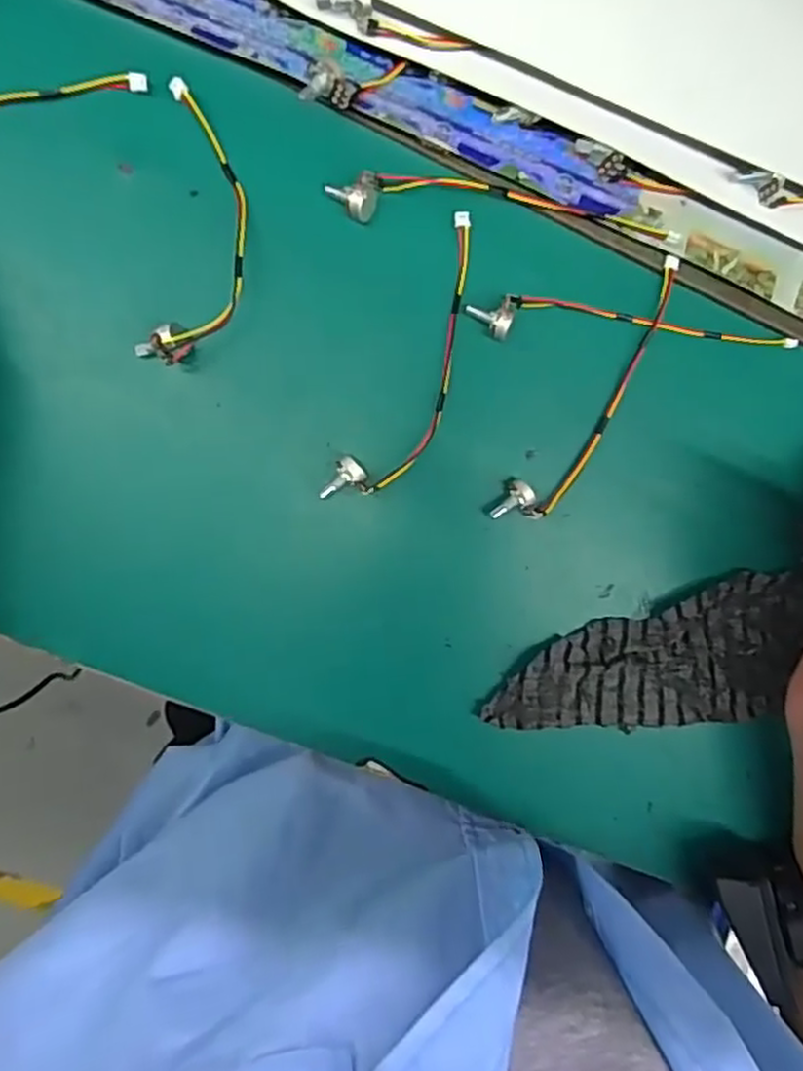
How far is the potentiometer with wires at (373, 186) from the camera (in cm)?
36.1
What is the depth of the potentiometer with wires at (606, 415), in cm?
37.6
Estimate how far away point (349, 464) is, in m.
0.355
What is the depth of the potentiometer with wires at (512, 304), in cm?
37.6
